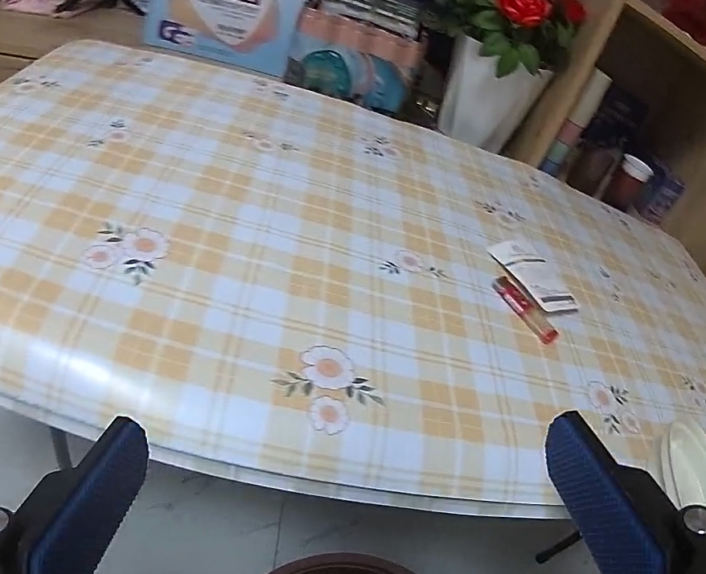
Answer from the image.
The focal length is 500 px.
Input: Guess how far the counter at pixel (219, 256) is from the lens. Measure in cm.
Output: 38.7 cm
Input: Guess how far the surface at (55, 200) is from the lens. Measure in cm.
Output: 36.4 cm
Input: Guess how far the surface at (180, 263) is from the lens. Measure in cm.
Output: 36.7 cm
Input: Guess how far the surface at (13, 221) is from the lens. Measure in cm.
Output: 33.0 cm
